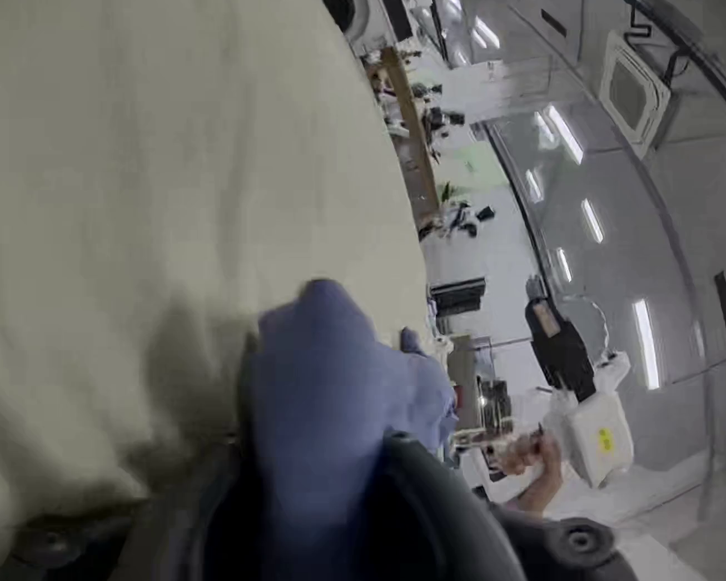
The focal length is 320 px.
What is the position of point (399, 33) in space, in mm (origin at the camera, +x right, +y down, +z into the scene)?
(208, -1119, 1092)

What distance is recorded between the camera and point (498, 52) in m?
5.702

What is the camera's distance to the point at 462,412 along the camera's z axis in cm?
353.9

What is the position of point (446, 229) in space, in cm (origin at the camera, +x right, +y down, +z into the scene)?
(117.9, -83.6, 429.6)

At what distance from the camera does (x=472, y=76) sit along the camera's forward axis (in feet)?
18.332

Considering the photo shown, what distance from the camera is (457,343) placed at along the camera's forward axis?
3730mm

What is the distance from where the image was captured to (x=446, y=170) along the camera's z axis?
515.3 centimetres

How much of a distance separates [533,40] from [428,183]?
7008 mm

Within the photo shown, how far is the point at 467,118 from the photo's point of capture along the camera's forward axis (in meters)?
6.282

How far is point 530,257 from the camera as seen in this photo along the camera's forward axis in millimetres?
7753

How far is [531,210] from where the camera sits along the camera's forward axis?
8.289 meters

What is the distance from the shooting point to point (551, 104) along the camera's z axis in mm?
4481

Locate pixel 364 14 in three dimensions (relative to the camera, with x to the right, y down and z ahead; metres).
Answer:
(0.060, -1.130, 0.984)
